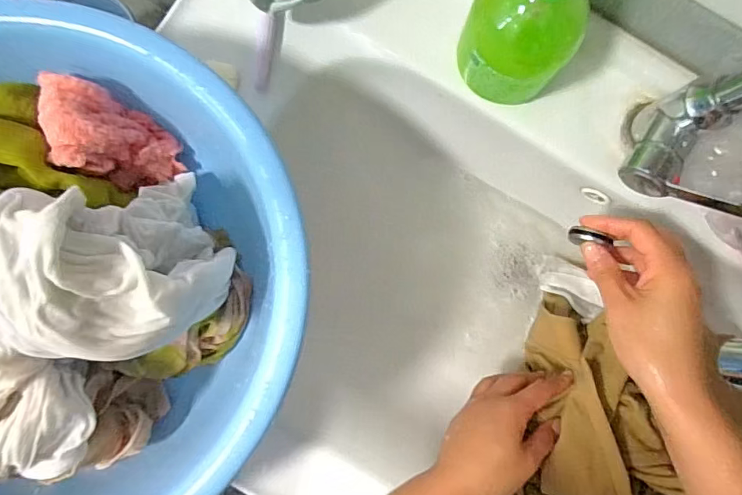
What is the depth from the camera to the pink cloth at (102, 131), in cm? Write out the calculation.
Edges: (36, 116), (186, 170)
True size parallel to the image plane ≈ 11.2 cm
Apparent size = sqrt((186 - 36)^2 + (170 - 116)^2) = 159 px
Focal length ≈ 470 px
Distance from the camera = focal length * true size / apparent size = 470 * 11.2 / 159 = 33.1 cm
